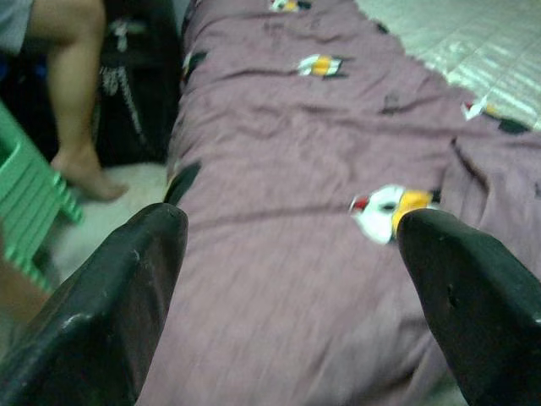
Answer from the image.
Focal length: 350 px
<question>In this image, which is closer: point (459, 256) or point (177, 173)? Answer in JSON.</question>
<answer>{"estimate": "point (459, 256)"}</answer>
<question>depth check: point (489, 14) vs point (67, 130), which is farther
Answer in JSON.</question>
<answer>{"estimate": "point (489, 14)"}</answer>
<question>Which is closer: point (320, 35), point (521, 20)? Answer in JSON.</question>
<answer>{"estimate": "point (320, 35)"}</answer>
<question>Point (320, 35) from point (177, 173), distance? [metres] No need to be exact. Answer in JSON.</question>
<answer>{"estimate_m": 0.58}</answer>
<question>Estimate the true distance between point (489, 14) and point (415, 379). [metres] No need to be exact. Answer in JSON.</question>
<answer>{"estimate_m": 1.27}</answer>
<question>the depth at point (415, 379)? [metres] No need to be exact. Answer in JSON.</question>
<answer>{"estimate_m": 0.23}</answer>
<question>Distance, point (459, 256) to point (521, 20)? [metres] No need to be exact. Answer in JSON.</question>
<answer>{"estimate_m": 1.32}</answer>
